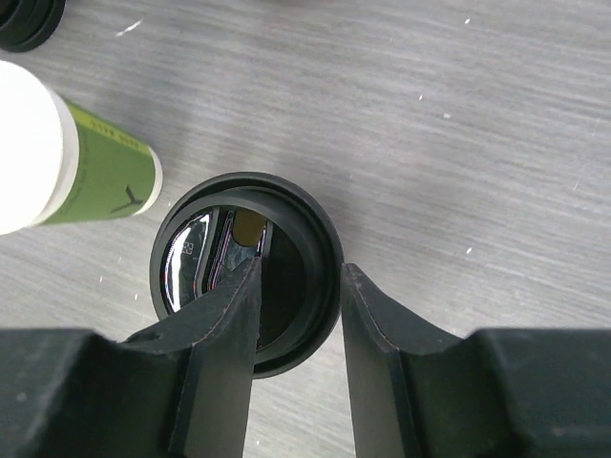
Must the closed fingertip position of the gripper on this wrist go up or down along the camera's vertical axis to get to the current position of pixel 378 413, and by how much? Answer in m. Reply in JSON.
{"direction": "down", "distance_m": 0.018}

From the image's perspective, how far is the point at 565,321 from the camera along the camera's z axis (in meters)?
0.233

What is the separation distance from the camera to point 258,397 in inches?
10.71

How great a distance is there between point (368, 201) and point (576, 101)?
143mm

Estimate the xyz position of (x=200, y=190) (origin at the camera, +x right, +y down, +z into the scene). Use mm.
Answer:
(-47, -17, 165)

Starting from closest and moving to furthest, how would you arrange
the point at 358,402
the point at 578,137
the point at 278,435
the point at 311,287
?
the point at 358,402 < the point at 311,287 < the point at 578,137 < the point at 278,435

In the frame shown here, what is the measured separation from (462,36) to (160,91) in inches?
8.79

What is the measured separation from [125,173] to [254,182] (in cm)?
12.5

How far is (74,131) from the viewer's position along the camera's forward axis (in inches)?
7.61

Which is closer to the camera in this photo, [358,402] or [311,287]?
[358,402]

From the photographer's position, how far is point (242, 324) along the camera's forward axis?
10.3 cm

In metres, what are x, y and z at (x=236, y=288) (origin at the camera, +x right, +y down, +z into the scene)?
(-0.021, 0.018, 0.110)

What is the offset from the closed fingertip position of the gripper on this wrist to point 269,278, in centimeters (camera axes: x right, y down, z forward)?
(-1.2, 0.2, 0.0)

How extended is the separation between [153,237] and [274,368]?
0.180m

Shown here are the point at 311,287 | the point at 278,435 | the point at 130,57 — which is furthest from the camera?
the point at 130,57

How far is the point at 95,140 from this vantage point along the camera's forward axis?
0.690ft

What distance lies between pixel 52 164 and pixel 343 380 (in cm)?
21.8

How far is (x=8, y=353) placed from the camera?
0.032 meters

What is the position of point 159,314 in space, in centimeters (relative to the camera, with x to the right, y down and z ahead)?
(-6.4, 3.8, 16.3)

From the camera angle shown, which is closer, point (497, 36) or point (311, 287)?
point (311, 287)

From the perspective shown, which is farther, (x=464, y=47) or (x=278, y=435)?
(x=278, y=435)

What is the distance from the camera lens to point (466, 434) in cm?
4.1

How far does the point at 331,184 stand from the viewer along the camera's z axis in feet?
0.864

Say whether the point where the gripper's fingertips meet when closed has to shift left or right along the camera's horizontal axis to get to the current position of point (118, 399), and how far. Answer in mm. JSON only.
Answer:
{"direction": "left", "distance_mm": 19}

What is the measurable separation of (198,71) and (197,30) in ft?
0.106

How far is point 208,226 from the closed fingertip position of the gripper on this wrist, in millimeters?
42

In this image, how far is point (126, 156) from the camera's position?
0.239 meters
